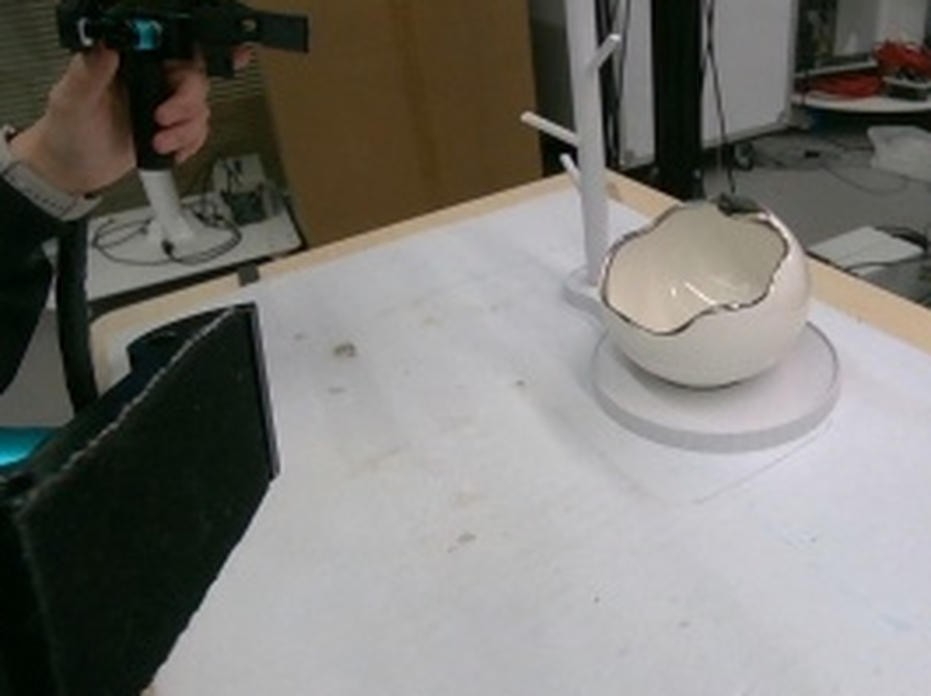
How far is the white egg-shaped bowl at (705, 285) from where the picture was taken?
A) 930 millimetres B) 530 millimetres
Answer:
B
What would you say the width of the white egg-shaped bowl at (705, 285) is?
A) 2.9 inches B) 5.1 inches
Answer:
B
